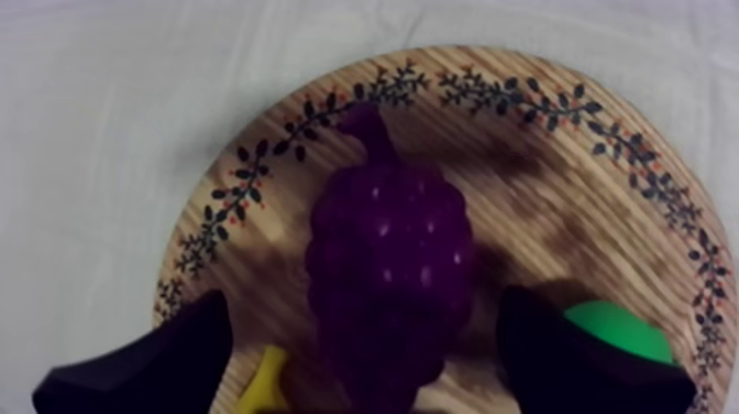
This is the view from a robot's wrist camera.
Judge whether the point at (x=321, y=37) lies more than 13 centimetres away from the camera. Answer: yes
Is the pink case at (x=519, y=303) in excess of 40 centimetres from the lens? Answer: no pink case visible
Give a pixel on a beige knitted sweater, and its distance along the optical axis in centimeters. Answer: no beige knitted sweater visible
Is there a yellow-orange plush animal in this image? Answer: no
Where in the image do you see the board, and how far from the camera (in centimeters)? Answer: (x=594, y=187), 17.8 centimetres
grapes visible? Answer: yes
